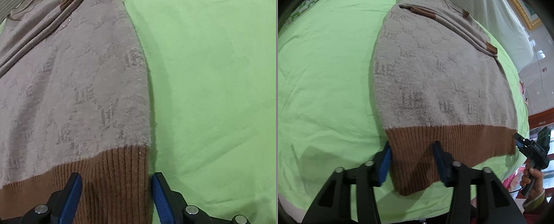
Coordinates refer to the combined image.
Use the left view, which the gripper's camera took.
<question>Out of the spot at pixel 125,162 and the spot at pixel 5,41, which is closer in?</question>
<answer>the spot at pixel 125,162</answer>
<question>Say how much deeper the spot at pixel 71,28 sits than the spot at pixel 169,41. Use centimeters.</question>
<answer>8.8 centimetres</answer>
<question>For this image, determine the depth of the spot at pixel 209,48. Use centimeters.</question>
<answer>14.6 centimetres</answer>
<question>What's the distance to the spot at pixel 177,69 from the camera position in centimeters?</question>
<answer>15.0 centimetres</answer>
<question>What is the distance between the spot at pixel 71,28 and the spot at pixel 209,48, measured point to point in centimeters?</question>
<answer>22.0 centimetres</answer>
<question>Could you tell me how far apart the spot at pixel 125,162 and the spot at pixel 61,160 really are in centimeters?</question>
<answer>8.3 centimetres</answer>
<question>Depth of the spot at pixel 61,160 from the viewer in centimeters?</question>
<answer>16.6 centimetres</answer>
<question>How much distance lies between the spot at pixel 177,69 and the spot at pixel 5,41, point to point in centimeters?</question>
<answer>48.7 centimetres</answer>
